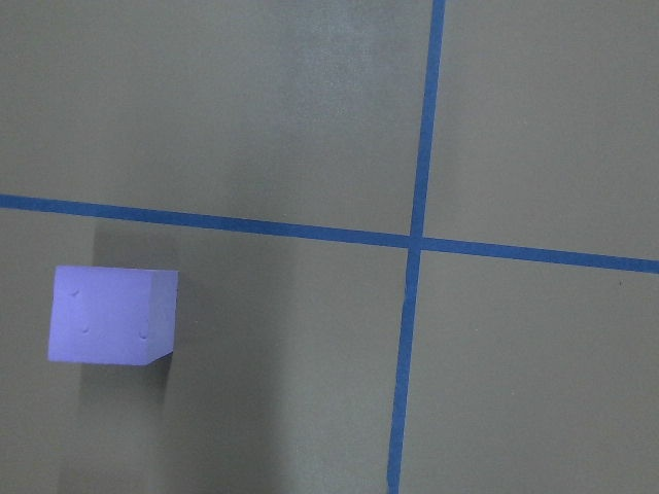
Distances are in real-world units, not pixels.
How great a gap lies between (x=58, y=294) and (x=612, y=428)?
0.411 meters

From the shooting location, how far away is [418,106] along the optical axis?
0.375 metres

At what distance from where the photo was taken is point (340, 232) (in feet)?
1.207

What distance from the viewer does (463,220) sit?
371 mm

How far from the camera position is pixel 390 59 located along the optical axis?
0.377 metres

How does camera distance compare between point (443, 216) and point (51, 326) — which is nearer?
point (51, 326)

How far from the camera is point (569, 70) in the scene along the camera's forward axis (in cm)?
38.1

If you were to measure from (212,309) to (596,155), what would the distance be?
12.79 inches

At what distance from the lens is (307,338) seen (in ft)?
1.189

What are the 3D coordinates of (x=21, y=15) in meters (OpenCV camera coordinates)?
(-0.242, -0.180, 0.370)

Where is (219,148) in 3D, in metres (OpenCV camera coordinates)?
(-0.085, -0.075, 0.369)

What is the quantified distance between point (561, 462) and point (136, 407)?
326mm

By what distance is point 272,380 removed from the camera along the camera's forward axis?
0.360 m

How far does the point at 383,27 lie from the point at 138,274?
0.264m

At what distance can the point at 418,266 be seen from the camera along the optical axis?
1.208 ft

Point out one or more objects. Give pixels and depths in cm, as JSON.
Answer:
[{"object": "purple block", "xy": [110, 315], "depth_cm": 30.0}]

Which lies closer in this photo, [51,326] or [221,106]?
[51,326]
